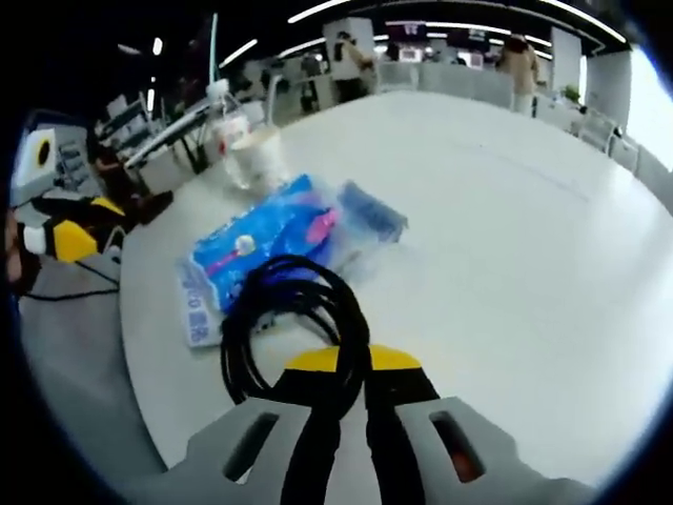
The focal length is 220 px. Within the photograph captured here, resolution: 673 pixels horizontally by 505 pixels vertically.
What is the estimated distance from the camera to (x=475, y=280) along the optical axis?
0.508ft

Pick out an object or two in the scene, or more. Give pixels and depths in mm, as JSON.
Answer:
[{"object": "white round table", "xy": [506, 242], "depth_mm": 174}]

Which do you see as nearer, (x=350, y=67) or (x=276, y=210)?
(x=276, y=210)

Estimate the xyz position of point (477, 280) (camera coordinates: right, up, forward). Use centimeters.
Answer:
(10.4, -2.7, 15.4)

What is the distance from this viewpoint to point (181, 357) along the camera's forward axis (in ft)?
0.451

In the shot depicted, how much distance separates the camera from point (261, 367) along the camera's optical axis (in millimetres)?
132

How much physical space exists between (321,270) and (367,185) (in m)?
0.158

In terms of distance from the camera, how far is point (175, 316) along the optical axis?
0.169m

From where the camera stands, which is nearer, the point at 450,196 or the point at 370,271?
the point at 370,271

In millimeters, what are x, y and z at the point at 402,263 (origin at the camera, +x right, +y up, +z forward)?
(45, -14, 178)

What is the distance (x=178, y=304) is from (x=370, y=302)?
19.6 cm

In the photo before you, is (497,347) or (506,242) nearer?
(497,347)

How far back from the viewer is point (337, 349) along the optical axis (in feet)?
0.327

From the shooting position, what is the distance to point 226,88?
0.220m

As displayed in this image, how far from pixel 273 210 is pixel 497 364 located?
21.7 centimetres

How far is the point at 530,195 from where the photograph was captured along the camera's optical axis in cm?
21.6

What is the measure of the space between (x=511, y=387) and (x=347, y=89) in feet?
12.121

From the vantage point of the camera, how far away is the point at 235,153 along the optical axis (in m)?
0.230
